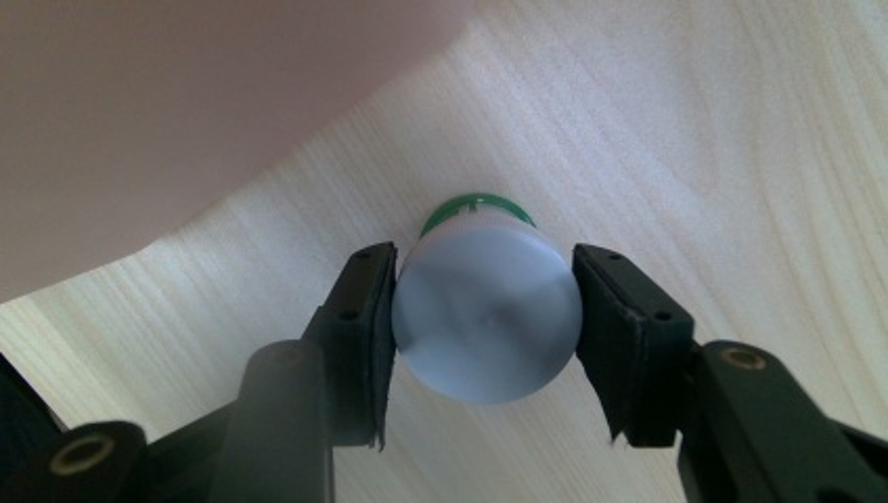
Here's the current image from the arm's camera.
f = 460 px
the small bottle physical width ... 3.6 centimeters
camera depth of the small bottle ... 8.6 centimeters
